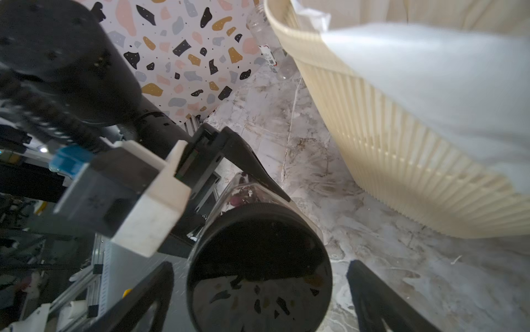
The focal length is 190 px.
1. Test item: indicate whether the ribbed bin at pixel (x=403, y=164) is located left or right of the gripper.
Right.
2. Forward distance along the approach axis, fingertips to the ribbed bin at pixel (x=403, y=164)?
Roughly 6.6 cm.
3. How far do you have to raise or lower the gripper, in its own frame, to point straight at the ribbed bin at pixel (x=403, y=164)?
Up by 2.5 cm.
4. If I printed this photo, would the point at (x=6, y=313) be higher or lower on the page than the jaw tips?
Lower.
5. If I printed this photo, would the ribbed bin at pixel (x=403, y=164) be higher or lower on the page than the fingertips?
Higher.
